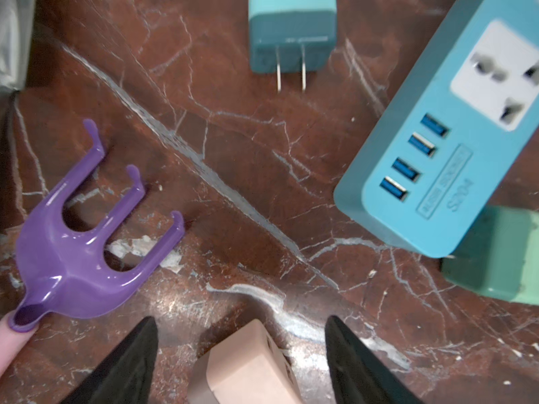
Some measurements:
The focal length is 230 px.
Which side of the purple rake at pixel 76,251, left or right as the camera sees it, would you poke so that it slides closer to the beige plug at pixel 244,364? Answer: left
Would the beige plug at pixel 244,364 have to move rightward in the image to sit directly above or below the purple rake at pixel 76,251? Answer: no
If the items were listed from top to bottom as they appear in the image, would the beige plug at pixel 244,364 come before the purple rake at pixel 76,251? Answer: no
